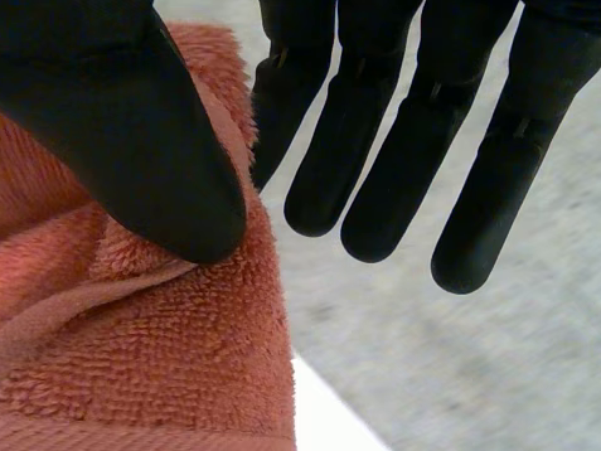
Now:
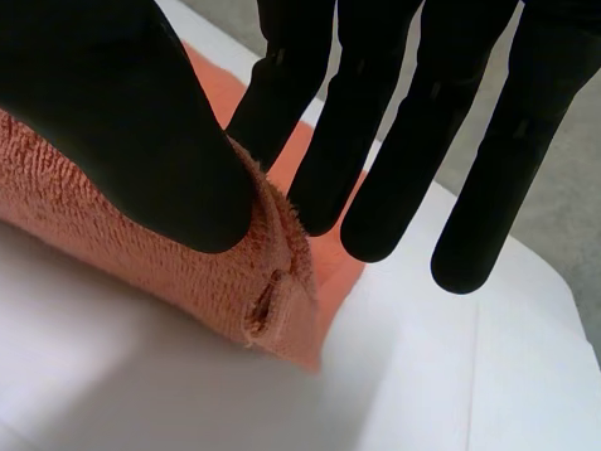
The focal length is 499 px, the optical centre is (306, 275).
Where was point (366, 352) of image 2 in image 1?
out of view
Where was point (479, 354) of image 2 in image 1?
out of view
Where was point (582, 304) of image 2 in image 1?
out of view
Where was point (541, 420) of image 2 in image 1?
out of view
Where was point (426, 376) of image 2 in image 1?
out of view
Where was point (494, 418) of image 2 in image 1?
out of view
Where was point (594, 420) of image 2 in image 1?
out of view
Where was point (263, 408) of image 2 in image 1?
out of view
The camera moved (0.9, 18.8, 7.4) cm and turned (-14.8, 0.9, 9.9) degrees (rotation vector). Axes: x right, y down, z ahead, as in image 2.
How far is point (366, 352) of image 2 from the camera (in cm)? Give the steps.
Match in image 1: out of view, so can't triangulate
Depth by eye: about 25.5 cm
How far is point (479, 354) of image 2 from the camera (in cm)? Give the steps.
Match in image 1: out of view, so can't triangulate
Depth by eye: about 31.7 cm
